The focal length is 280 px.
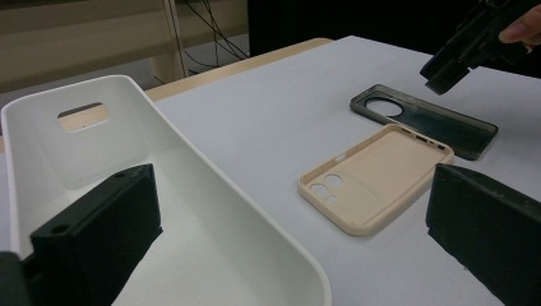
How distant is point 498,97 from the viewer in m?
0.42

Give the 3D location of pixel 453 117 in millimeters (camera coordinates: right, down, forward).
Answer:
(241, -47, 362)

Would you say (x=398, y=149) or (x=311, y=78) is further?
(x=311, y=78)

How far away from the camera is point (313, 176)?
283mm

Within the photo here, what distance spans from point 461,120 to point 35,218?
437 mm

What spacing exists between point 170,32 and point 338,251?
166.3 centimetres

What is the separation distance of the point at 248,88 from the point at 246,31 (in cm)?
154.1

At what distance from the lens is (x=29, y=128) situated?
23.2cm

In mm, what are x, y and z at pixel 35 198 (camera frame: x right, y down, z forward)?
(-147, 28, 172)

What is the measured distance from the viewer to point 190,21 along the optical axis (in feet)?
5.20

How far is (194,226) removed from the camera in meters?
0.24

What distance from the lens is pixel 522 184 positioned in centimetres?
27.3

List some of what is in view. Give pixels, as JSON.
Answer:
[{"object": "bin", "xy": [161, 189]}]

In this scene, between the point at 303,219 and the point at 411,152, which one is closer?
the point at 303,219

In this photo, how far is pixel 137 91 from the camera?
24.0cm

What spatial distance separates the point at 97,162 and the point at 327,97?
1.034 ft

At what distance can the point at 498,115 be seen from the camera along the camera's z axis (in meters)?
0.38

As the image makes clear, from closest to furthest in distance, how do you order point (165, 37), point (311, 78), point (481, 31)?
point (481, 31), point (311, 78), point (165, 37)
